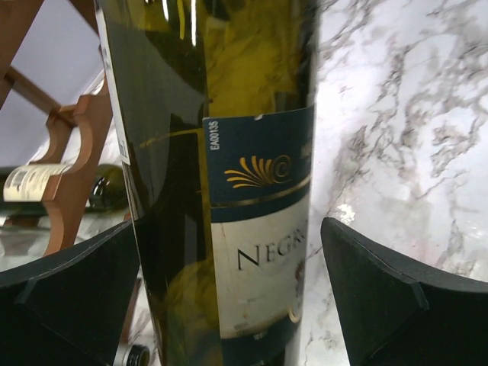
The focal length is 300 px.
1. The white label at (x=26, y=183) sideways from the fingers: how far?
left 27.7 centimeters
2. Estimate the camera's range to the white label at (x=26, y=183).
about 38.1 centimeters
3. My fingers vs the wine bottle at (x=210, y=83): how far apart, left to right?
left 0.3 centimeters
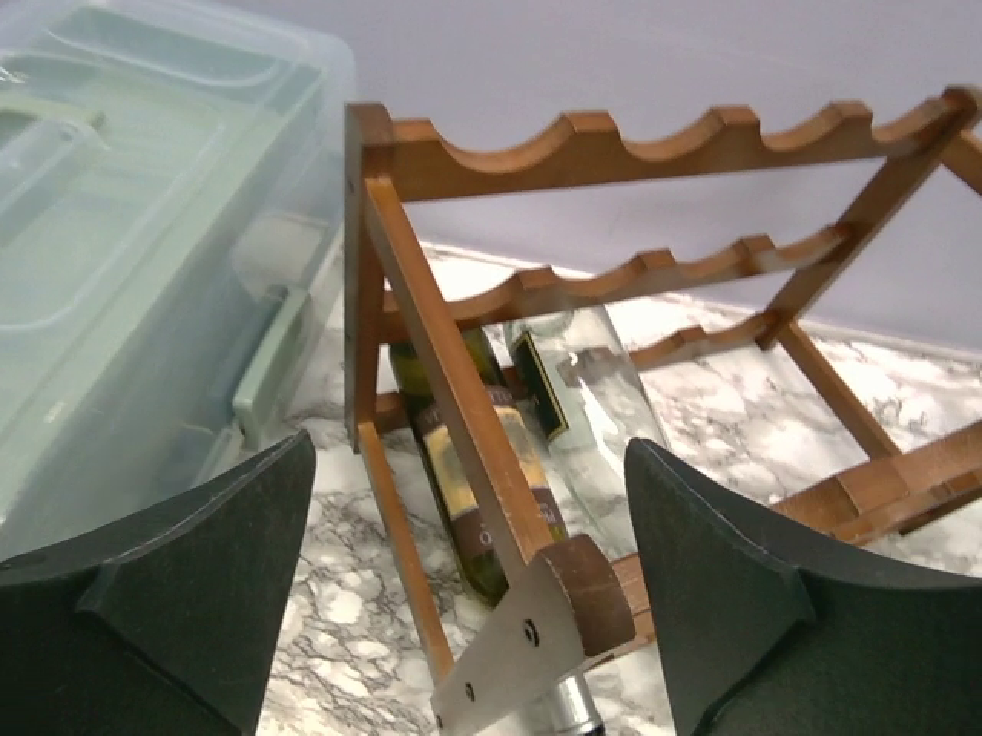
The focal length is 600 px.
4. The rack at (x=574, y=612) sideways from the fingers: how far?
right 2.6 centimeters
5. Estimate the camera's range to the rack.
about 14.8 centimeters
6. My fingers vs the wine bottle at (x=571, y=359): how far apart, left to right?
right 6.3 centimeters
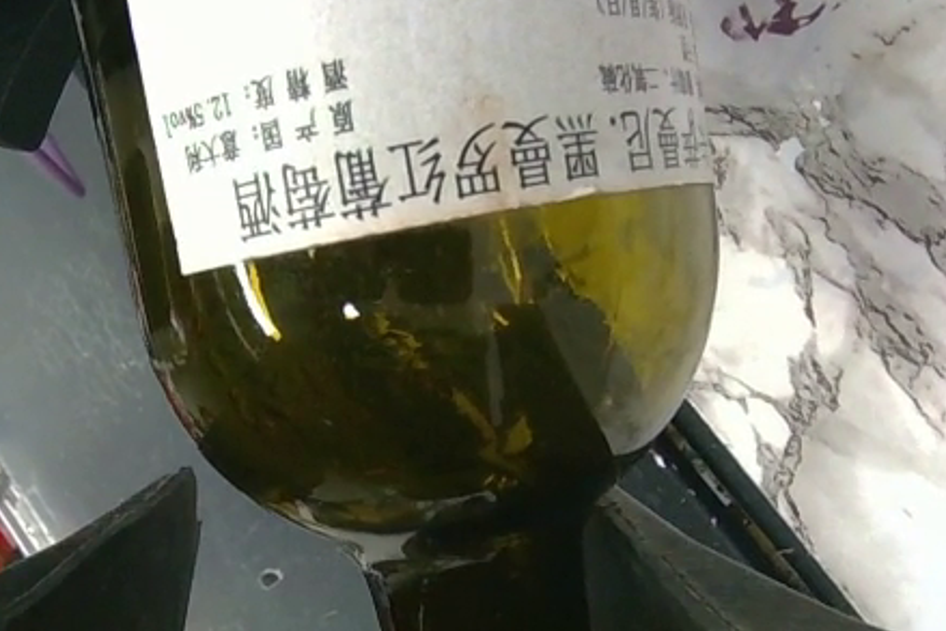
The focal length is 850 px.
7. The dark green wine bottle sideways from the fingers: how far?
right 0.8 centimeters
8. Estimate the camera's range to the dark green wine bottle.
about 9.9 centimeters
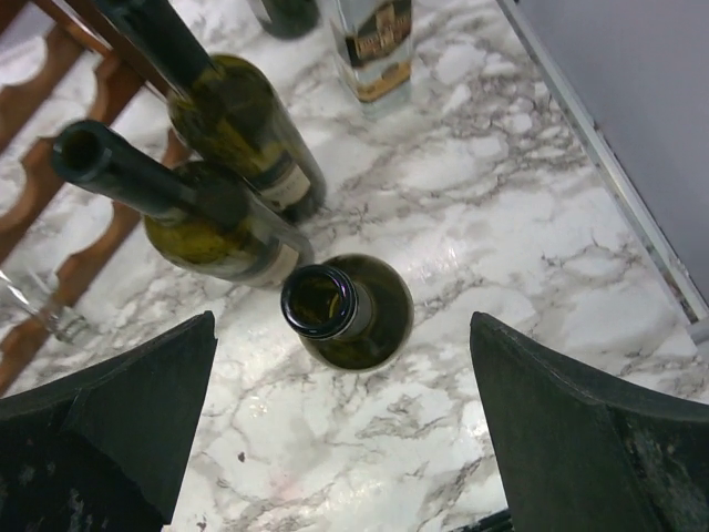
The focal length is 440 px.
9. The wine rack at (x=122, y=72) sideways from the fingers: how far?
left 19.1 centimeters
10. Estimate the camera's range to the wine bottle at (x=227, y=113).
about 27.1 centimeters
